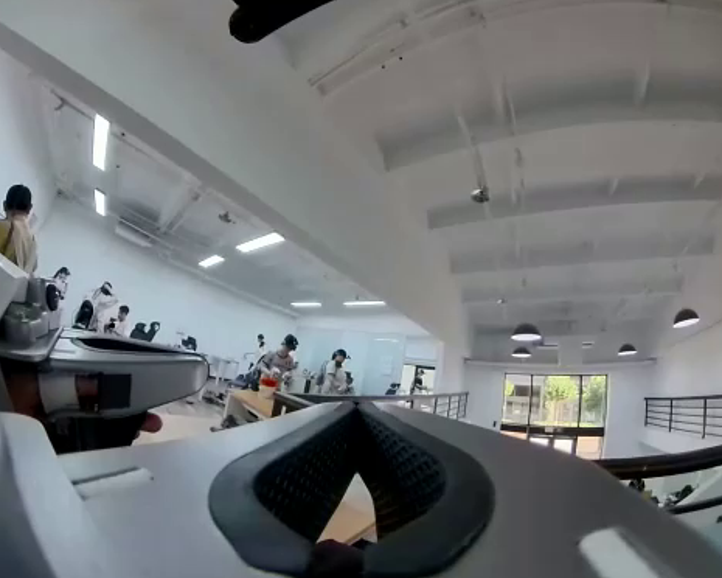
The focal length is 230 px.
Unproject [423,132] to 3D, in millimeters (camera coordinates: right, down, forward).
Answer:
(663, -1651, 2156)

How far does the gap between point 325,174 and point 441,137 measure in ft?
4.53

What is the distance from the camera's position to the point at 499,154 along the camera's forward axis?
2.18 meters

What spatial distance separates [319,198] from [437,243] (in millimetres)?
2792

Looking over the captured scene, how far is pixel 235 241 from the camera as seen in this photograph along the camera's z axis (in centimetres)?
470.3

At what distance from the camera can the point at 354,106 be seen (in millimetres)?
1934

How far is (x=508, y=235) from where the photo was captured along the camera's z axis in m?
3.50

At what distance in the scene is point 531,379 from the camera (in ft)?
16.44

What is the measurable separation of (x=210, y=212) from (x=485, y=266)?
5.29 m

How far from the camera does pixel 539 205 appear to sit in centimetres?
267.2

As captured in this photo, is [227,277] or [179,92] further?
[227,277]

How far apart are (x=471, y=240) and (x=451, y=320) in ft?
6.26

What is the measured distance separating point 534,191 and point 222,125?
348.9cm

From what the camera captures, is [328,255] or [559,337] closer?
[328,255]

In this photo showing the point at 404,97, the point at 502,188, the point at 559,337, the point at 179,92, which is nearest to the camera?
the point at 179,92

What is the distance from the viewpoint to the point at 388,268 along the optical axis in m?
2.75

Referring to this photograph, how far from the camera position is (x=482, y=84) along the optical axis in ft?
4.97

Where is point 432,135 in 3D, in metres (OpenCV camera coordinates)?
(0.768, -1.630, 2.170)

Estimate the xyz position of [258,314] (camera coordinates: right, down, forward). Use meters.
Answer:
(-2.821, 0.720, 6.147)

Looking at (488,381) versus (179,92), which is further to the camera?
(488,381)

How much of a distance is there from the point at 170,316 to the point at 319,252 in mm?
4763

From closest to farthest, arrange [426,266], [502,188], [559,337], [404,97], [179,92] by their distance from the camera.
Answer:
1. [179,92]
2. [404,97]
3. [502,188]
4. [426,266]
5. [559,337]

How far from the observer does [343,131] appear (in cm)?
196.2
